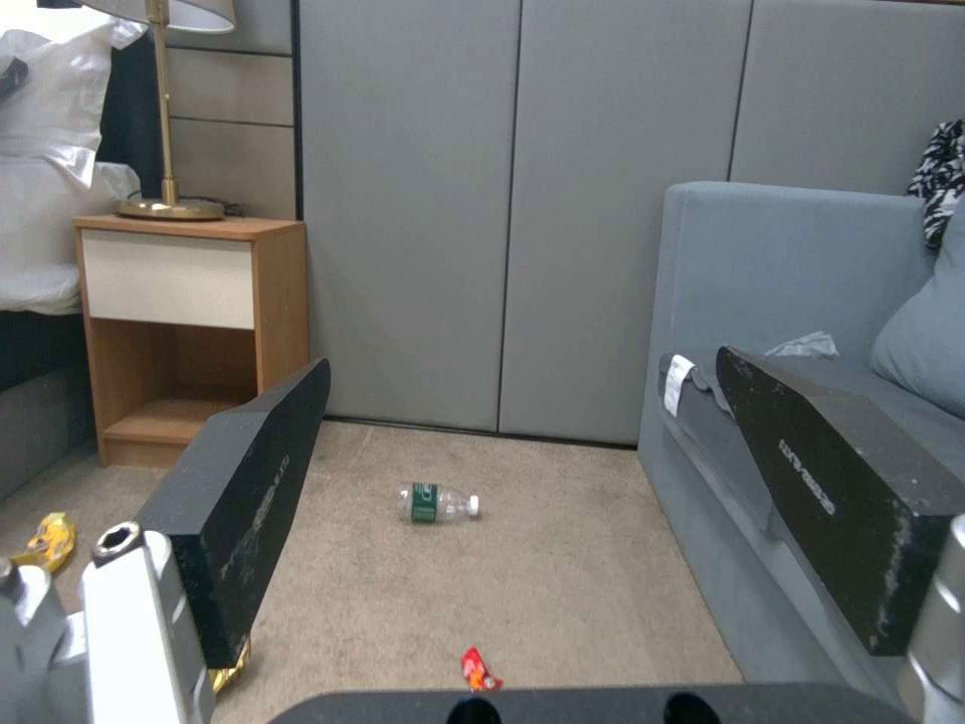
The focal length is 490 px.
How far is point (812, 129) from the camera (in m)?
1.10
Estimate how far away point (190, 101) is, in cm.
110.8
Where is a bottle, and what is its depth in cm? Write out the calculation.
Location: (423, 501)
Opposite edges: (397, 502), (478, 502)
Size in pixels = 478 - 397 = 81 px
Real size ≈ 17.2 cm
Distance from the camera = focal length × real size / size in pixels = 490 × 17.2 / 81 = 104.0 cm
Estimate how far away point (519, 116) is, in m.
1.10
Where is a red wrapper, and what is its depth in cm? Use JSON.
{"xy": [473, 662], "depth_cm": 69.6}
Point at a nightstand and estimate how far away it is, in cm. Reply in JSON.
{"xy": [196, 308], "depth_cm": 92.0}
